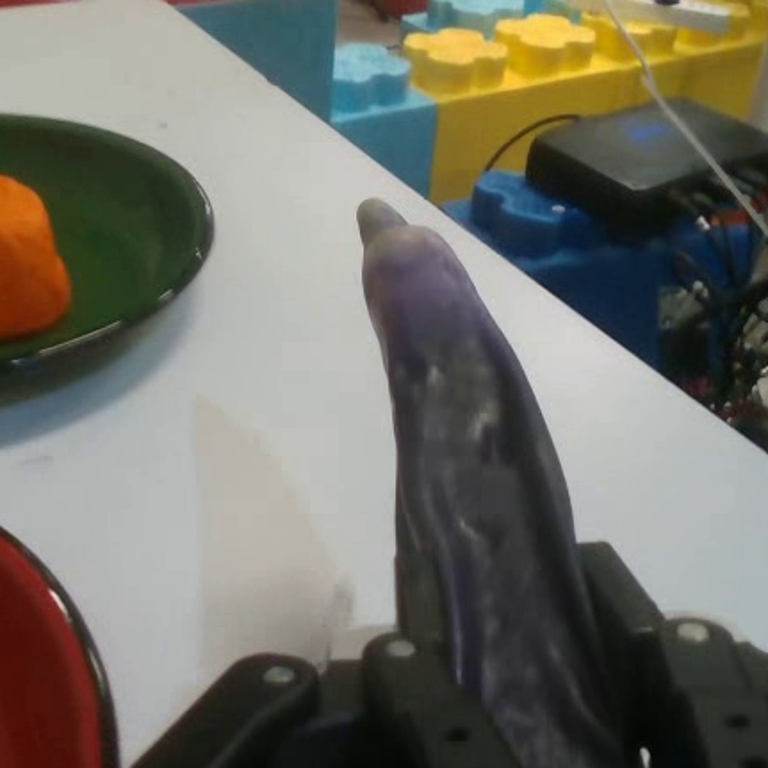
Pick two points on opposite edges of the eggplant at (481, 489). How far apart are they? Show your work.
Physical size ≈ 2.9 cm
Edge pixels: (396, 510), (562, 470)
Size in pixels = sqrt((562 - 396)^2 + (510 - 470)^2) = 171 px
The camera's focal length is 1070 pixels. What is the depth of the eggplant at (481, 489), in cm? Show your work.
Depth = focal length * physical size / size in pixels = 1070 * 2.9 / 171 = 18.1 cm
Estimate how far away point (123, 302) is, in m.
0.43
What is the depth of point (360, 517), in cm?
35.1
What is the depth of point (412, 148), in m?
1.31
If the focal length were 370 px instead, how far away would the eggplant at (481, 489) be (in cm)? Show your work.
Depth = focal length * physical size / size in pixels = 370 * 2.9 / 171 = 6.3 cm
